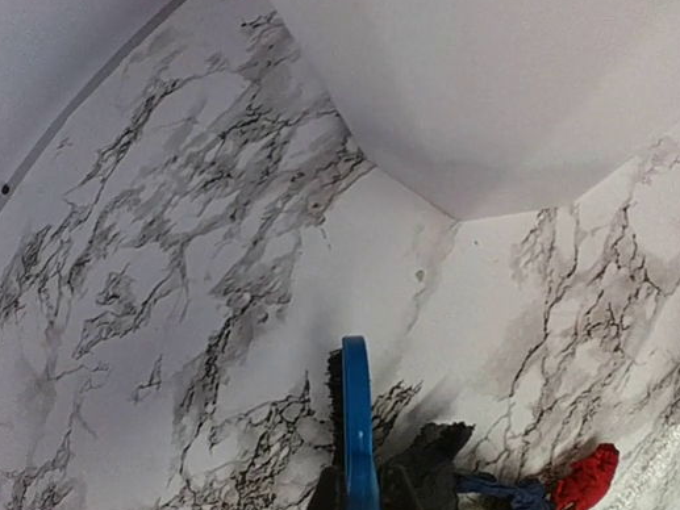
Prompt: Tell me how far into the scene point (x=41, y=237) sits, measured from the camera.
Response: 28.4 centimetres

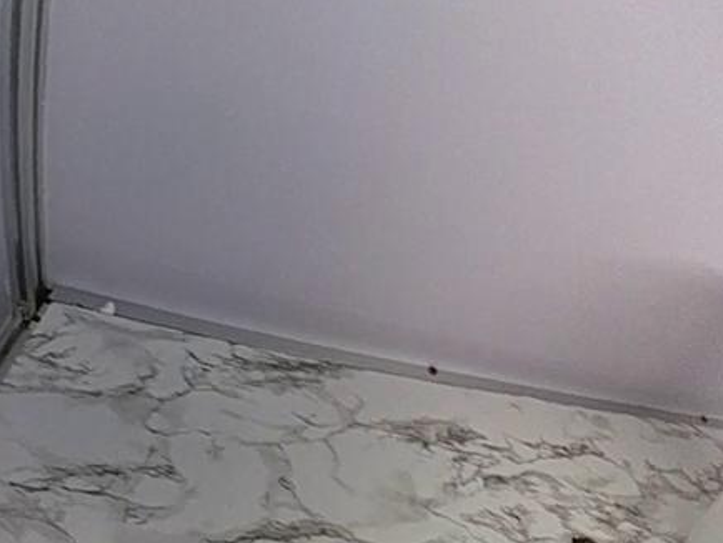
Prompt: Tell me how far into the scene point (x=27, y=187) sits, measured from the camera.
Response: 45.2 centimetres

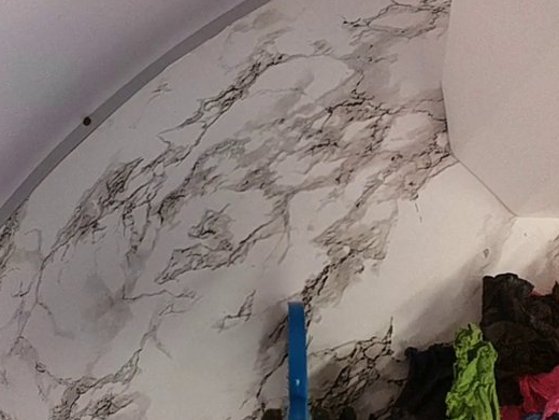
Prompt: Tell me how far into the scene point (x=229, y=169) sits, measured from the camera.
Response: 26.1 centimetres

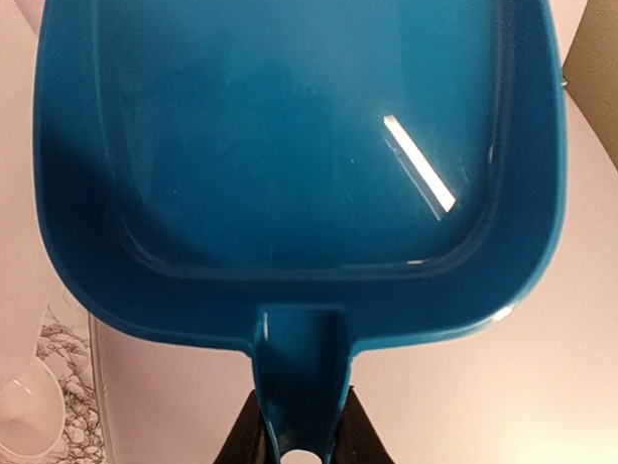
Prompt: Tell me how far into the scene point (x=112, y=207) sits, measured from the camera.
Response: 7.9 centimetres

